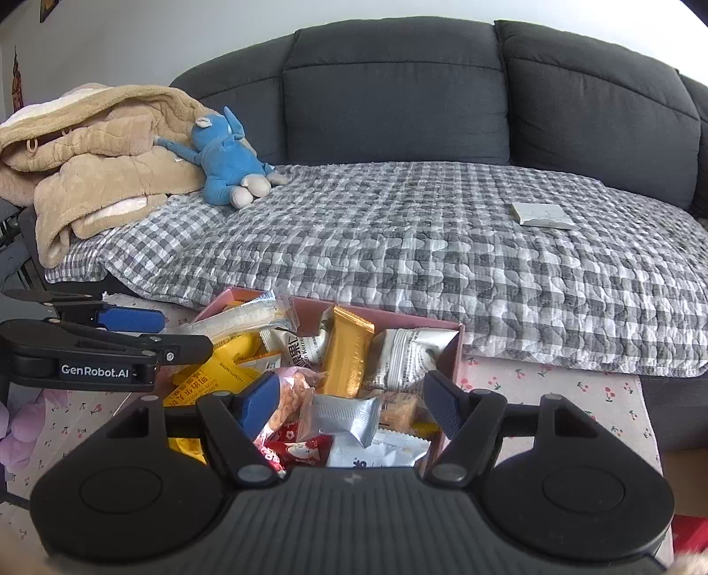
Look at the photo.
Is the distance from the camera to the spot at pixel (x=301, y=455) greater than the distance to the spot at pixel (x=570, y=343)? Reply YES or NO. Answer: NO
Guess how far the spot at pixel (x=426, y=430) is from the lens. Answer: about 20.4 centimeters
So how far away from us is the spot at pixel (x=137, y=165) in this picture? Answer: about 63.0 centimeters
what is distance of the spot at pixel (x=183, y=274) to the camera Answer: about 41.8 centimeters
